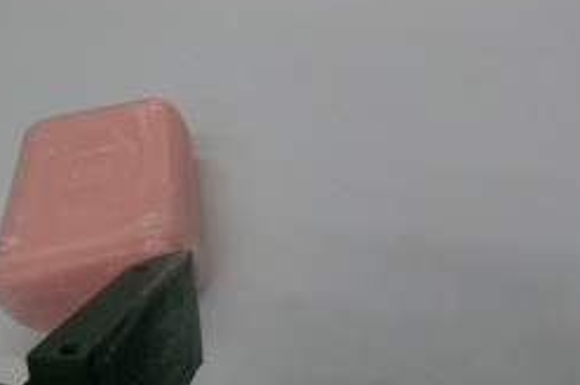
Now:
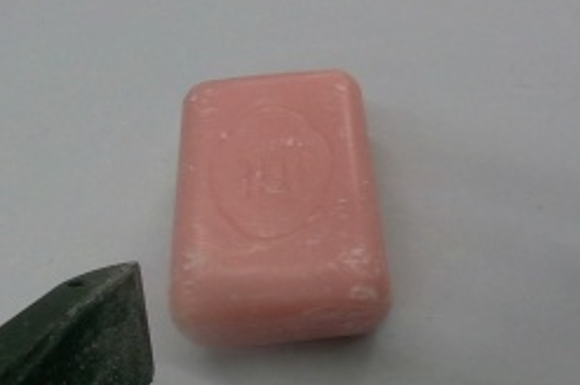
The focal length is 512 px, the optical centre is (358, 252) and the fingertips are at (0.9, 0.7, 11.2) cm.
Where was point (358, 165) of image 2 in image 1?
[162, 158]
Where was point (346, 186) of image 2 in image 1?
[149, 172]
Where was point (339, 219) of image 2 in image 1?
[139, 195]
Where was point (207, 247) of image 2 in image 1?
[25, 231]
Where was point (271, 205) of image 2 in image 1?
[83, 194]
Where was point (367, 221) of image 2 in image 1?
[165, 194]
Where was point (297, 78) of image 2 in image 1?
[118, 106]
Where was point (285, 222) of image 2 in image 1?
[94, 204]
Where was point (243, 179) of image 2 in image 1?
[62, 180]
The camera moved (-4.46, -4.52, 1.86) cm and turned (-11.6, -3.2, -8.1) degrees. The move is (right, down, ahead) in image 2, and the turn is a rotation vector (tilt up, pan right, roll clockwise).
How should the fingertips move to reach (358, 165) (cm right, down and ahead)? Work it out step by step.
Match in image 1: (162, 158)
Lens distortion: small
Corrected for the turn = (162, 158) rotated by (11.6, 3.2, 8.1) degrees = (206, 22)
Disparity in x = 206 - 358 = -152 px
Pixels from centre = 206 - 358 = -152 px
Depth = (focal length × move right - pixels from centre × move ahead) / disparity = (512 × (-4.46) - (-152) × 1.86) / (-152) = (-2283.52 - (-282.72)) / (-152) = -2000.8 / (-152) = 13.2 cm
Right of the camera = (x - centre x) × depth / focal length = (358 - 358) × 13.2 / 512 = 0.0 cm
Down from the camera = (y - centre y) × depth / focal length = (165 - 252) × 13.2 / 512 = -2.2 cm
From the fingertips = (right, down, depth) - fingertips = (0.0, -2.2, 13.2) - (0.9, 0.7, 11.2) = (-0.9, -2.9, 2.0) cm
Is that point where the fingertips would close? no
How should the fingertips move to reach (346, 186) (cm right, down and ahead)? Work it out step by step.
Match in image 1: (149, 172)
Lens distortion: small
Corrected for the turn = (149, 172) rotated by (11.6, 3.2, 8.1) degrees = (192, 35)
Disparity in x = 192 - 346 = -154 px
Pixels from centre = 192 - 358 = -166 px
Depth = (focal length × move right - pixels from centre × move ahead) / disparity = (512 × (-4.46) - (-166) × 1.86) / (-154) = (-2283.52 - (-308.76)) / (-154) = -1974.76 / (-154) = 12.8 cm
Right of the camera = (x - centre x) × depth / focal length = (346 - 358) × 12.8 / 512 = -0.3 cm
Down from the camera = (y - centre y) × depth / focal length = (186 - 252) × 12.8 / 512 = -1.7 cm
From the fingertips = (right, down, depth) - fingertips = (-0.3, -1.7, 12.8) - (0.9, 0.7, 11.2) = (-1.2, -2.4, 1.6) cm
Is that point where the fingertips would close? no
